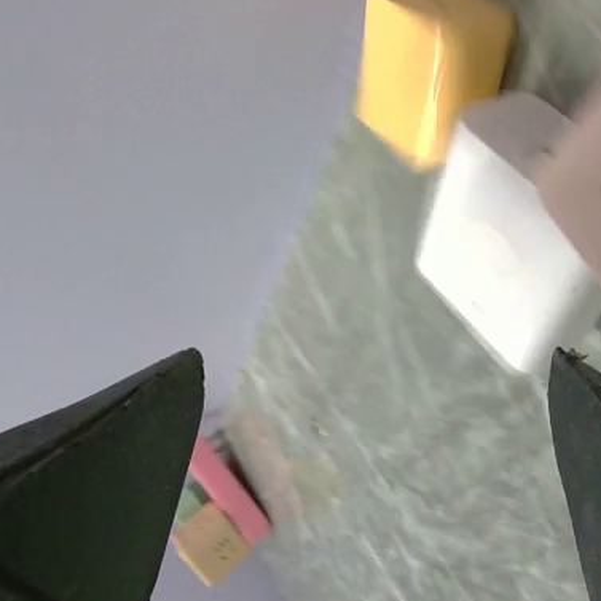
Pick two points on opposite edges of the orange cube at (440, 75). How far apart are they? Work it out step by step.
Actual size ≈ 4.1 cm
Endpoints: (363, 56), (499, 90)
Size in the image = sqrt((499 - 363)^2 + (90 - 56)^2) = 140 px
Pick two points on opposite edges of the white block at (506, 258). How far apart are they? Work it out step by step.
Actual size ≈ 7.4 cm
Endpoints: (474, 105), (531, 372)
Size in the image = sqrt((531 - 474)^2 + (372 - 105)^2) = 273 px
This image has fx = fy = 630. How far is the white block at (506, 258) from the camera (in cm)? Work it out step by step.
Distance from the camera = focal length * actual size / size in the image = 630 * 7.4 / 273 = 17.1 cm
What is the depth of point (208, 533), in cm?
66.5
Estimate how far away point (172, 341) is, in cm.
40.3
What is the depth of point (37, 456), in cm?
8.6
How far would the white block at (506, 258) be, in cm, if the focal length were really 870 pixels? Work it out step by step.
Distance from the camera = focal length * actual size / size in the image = 870 * 7.4 / 273 = 23.6 cm
